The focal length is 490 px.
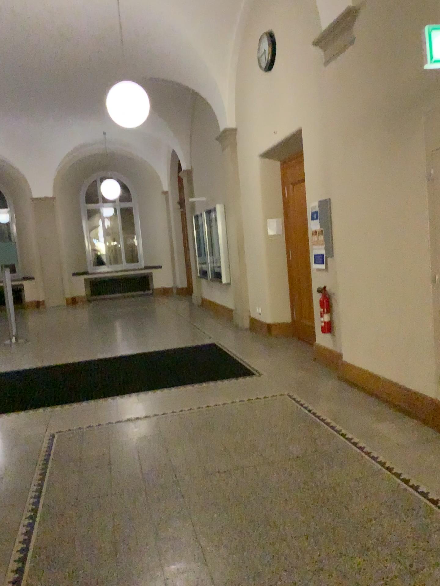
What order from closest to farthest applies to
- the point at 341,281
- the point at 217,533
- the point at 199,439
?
the point at 217,533
the point at 199,439
the point at 341,281

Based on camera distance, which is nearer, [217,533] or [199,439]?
[217,533]

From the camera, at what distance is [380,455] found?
123 inches

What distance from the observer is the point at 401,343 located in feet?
12.6

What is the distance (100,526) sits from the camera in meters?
2.56

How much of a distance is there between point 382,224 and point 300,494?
2220mm

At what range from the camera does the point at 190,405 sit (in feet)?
14.5

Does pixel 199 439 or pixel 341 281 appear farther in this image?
pixel 341 281

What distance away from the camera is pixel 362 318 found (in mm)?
4410

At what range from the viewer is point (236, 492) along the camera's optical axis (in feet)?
9.17

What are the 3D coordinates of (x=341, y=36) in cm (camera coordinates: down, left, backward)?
(-215, -105, -420)

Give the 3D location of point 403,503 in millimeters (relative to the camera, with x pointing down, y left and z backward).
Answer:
(1139, -967, -2559)

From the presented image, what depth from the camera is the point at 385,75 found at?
144 inches

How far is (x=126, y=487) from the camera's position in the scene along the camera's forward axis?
2.95 metres

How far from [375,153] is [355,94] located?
23.7 inches

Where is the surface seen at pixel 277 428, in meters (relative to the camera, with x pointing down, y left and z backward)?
(1.08, -0.44, -3.72)

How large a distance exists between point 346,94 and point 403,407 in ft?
8.79

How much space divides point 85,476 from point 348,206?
10.2 ft

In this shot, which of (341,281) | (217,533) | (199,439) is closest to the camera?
(217,533)

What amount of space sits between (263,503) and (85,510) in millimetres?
1000

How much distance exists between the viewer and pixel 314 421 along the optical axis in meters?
3.79

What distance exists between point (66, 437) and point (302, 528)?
7.05ft
